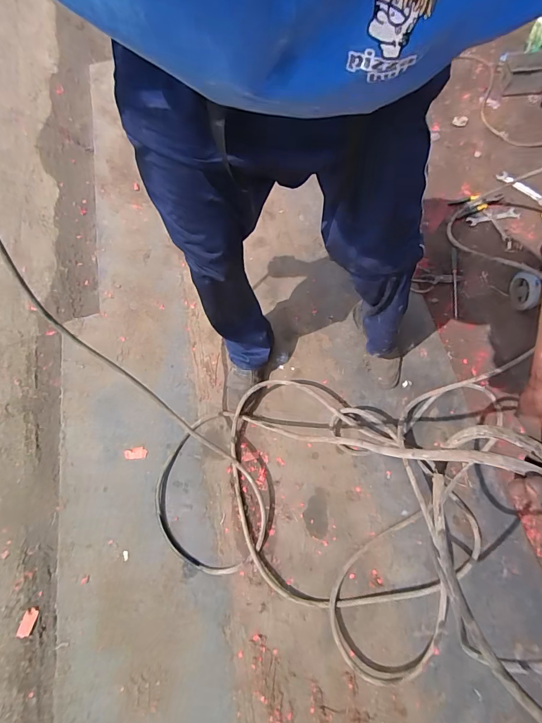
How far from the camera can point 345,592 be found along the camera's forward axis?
0.930 m

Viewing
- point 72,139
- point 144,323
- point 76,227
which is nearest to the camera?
point 144,323

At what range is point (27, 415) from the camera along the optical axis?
3.973 feet

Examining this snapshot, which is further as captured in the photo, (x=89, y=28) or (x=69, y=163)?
(x=89, y=28)

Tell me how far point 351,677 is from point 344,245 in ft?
3.256

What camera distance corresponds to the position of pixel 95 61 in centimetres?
188.1

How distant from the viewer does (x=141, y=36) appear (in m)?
0.228

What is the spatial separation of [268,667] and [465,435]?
0.862m

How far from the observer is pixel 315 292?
4.163 feet

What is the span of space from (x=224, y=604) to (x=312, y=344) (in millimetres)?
765

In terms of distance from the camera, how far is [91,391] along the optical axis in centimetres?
120.7

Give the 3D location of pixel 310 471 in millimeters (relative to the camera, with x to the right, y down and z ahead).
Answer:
(111, 311, 1048)

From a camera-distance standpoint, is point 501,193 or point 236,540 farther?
point 501,193

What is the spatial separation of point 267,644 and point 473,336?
103.5 centimetres

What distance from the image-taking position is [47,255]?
1.415 metres

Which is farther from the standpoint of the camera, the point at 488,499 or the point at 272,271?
the point at 272,271

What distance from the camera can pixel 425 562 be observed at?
3.071ft

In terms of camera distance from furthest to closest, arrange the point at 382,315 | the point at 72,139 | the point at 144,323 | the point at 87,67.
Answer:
the point at 87,67
the point at 72,139
the point at 144,323
the point at 382,315

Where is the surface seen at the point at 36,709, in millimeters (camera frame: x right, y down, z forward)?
(-598, 886, 929)

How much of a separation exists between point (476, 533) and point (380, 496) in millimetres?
242

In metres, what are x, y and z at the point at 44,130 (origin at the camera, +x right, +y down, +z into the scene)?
(-1.011, -1.030, 1.666)

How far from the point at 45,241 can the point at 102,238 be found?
0.232 metres

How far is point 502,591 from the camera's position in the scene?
36.40 inches
